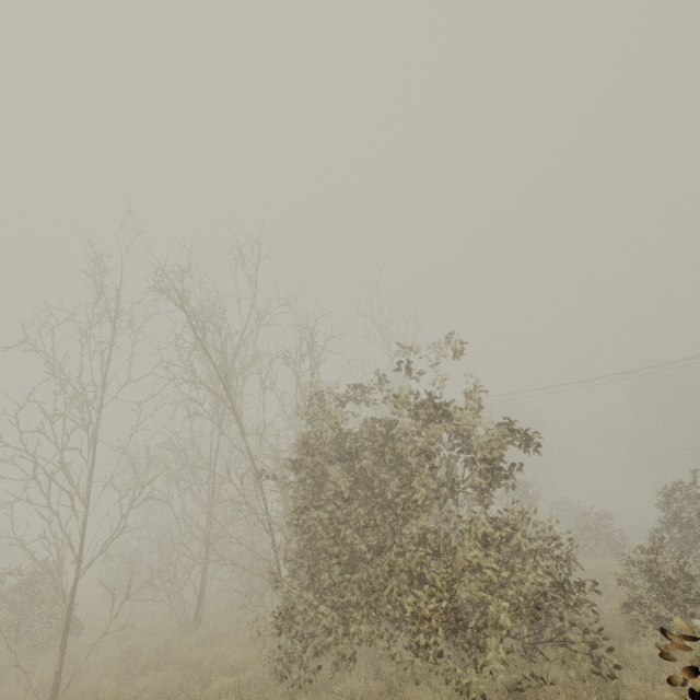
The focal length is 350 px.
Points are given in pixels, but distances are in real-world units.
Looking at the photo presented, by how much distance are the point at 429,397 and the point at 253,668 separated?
686 centimetres

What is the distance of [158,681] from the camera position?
23.8ft

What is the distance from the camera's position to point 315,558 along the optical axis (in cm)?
749

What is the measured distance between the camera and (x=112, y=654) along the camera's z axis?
9.47 m

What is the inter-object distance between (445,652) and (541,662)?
2017mm

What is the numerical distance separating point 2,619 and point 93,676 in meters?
4.76

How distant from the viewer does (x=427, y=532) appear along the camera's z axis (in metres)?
6.77

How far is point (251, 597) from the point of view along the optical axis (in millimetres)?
14031

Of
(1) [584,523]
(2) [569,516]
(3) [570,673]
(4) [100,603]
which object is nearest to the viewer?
(3) [570,673]

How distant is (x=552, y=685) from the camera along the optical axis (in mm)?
5633

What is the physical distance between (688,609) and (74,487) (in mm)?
14394

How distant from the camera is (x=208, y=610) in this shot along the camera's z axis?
44.5 feet

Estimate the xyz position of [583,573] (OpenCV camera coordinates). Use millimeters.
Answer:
(9544, 9142, 14305)

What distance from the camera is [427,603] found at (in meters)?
5.48

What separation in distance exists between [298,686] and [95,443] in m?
7.22

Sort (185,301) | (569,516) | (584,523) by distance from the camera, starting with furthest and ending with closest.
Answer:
(569,516), (584,523), (185,301)

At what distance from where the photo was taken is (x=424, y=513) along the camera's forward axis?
6836mm

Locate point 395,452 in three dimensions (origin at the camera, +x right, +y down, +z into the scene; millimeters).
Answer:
(895, 2017, 6902)

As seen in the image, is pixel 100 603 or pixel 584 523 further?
pixel 584 523

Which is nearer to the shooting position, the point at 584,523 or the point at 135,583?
the point at 135,583

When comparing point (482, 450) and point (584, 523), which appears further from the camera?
point (584, 523)
